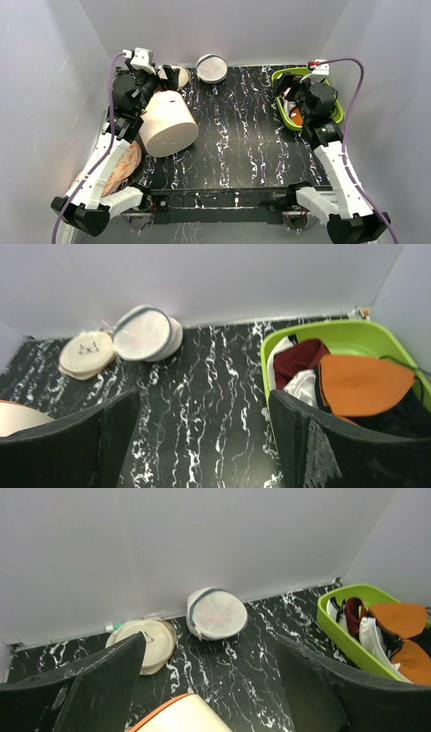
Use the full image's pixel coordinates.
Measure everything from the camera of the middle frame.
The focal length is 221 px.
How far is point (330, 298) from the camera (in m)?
0.60
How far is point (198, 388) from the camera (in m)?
0.56
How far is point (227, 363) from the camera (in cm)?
58.7
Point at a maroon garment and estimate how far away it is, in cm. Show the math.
Position in the image: (300, 358)
Endpoints: (274, 374), (322, 343)
Size in the image = √((322 − 274)² + (374 − 343)²) = 57 px
Actual size ≈ 11.8 cm
Depth = focal length × actual size ÷ size in the image = 221 × 11.8 ÷ 57 = 45.8 cm
